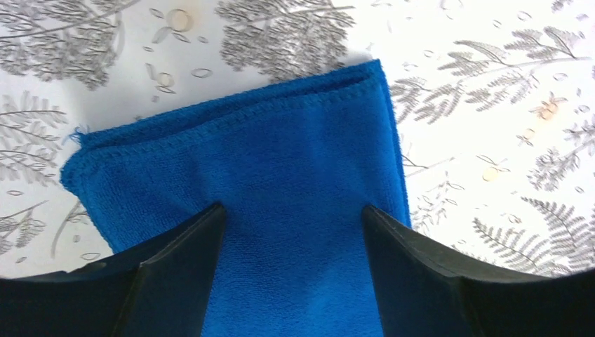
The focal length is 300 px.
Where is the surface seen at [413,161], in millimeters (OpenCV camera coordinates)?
(61, -5, 159)

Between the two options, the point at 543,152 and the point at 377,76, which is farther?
the point at 543,152

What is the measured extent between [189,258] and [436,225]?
13.5 centimetres

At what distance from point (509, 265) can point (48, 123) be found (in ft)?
0.861

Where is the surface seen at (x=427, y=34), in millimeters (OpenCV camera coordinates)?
(61, -65, 142)

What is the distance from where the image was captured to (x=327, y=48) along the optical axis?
14.0cm

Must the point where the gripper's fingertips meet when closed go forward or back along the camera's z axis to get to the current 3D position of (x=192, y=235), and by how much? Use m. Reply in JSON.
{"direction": "back", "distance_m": 0.045}

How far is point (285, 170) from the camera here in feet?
0.482

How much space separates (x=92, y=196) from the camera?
0.140 m

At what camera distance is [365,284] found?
0.169 metres

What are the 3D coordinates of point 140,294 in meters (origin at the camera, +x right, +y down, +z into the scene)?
(-0.037, 0.029, 0.071)

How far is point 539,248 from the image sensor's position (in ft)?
0.603

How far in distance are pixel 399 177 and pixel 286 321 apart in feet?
0.333

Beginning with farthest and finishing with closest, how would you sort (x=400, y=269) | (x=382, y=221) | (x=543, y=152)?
(x=543, y=152), (x=382, y=221), (x=400, y=269)

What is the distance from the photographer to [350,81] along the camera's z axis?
0.463ft

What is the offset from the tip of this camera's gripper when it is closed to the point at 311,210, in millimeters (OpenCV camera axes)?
(9, 0, 5)

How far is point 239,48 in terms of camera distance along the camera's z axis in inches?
5.35

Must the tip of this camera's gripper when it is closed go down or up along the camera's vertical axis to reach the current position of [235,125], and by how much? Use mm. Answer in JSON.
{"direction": "up", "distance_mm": 41}

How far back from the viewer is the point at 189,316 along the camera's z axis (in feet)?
0.337

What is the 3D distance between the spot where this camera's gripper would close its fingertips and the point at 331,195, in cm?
2.1

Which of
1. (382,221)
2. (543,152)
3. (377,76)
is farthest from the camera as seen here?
(543,152)

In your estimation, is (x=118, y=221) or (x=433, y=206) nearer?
(x=118, y=221)

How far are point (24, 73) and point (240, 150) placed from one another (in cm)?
9.8

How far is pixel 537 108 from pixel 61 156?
24.1cm

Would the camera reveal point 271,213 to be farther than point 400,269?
Yes

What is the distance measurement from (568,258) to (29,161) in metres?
0.306

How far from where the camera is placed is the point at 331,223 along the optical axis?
15.7 centimetres
